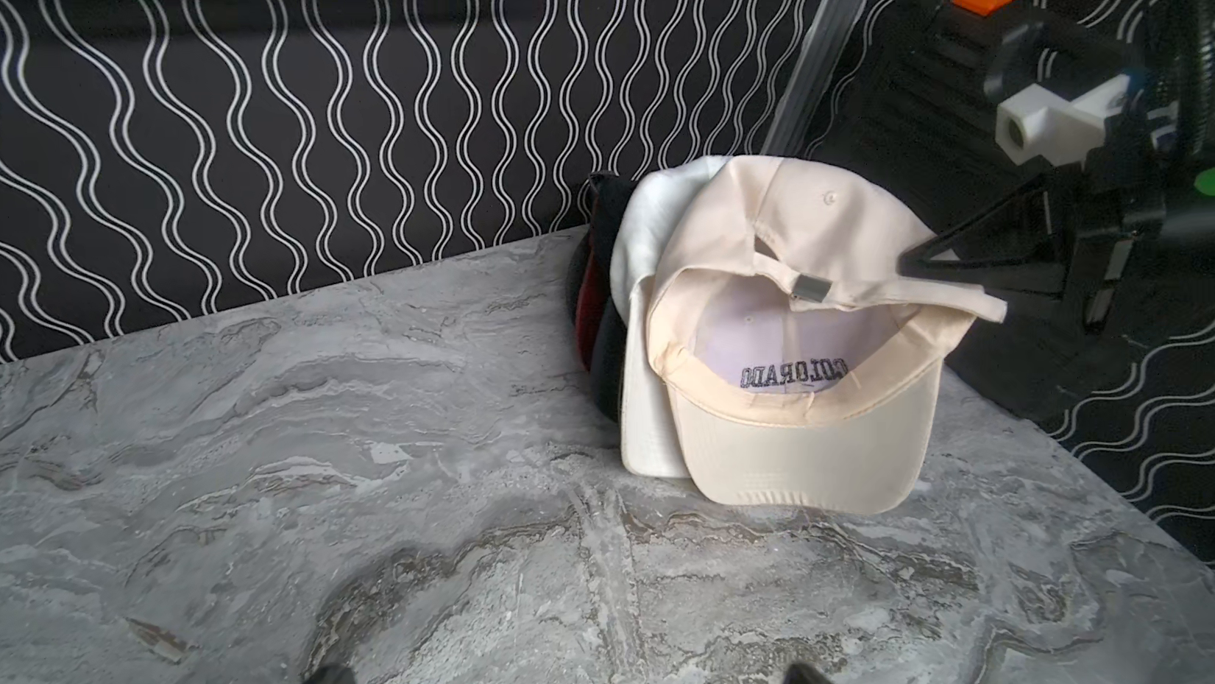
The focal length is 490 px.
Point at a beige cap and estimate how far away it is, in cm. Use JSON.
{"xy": [797, 341], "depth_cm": 38.3}
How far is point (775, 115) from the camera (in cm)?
73.1
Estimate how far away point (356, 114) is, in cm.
45.7
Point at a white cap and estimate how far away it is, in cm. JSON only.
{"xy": [660, 200], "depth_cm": 38.1}
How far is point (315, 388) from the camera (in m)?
0.452
